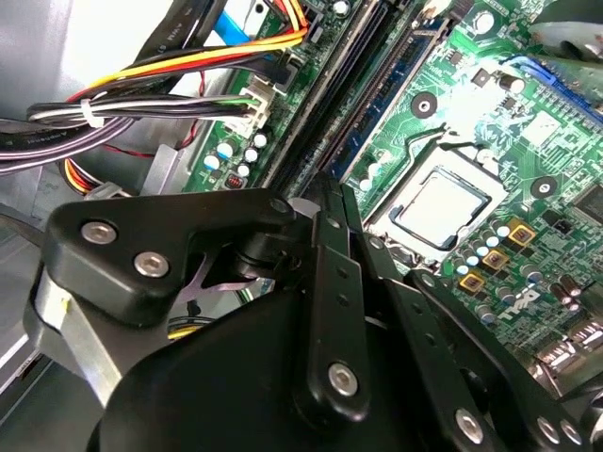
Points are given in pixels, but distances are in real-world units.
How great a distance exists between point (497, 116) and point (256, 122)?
0.11 meters

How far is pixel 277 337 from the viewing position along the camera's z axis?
7.8cm

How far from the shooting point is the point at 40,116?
0.13m

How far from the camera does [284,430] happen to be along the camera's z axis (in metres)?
0.06

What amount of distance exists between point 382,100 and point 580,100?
0.08m

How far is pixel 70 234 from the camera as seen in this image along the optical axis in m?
0.07

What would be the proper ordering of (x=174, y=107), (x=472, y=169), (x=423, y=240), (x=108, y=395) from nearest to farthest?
(x=108, y=395) → (x=174, y=107) → (x=472, y=169) → (x=423, y=240)

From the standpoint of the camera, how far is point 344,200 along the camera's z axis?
149mm

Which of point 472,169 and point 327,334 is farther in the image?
point 472,169

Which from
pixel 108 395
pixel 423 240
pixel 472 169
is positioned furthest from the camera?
pixel 423 240

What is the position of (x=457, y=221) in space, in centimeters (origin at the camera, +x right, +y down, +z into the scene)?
(8.1, -0.1, 19.2)

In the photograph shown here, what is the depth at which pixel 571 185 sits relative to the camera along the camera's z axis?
0.18 m

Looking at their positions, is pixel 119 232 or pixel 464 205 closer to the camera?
pixel 119 232

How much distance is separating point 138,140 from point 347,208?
0.436ft

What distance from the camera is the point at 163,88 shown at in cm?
13.2

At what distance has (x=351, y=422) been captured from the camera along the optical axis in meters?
0.06

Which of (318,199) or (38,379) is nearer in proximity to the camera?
(318,199)

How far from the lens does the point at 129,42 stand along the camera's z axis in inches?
7.29

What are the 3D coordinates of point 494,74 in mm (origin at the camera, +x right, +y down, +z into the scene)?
(85, -65, 162)

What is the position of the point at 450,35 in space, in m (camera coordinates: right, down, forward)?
(0.063, -0.079, 0.156)

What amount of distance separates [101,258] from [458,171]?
16.2 centimetres

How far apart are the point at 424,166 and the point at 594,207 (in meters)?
0.09

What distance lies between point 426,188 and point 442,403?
5.16 inches
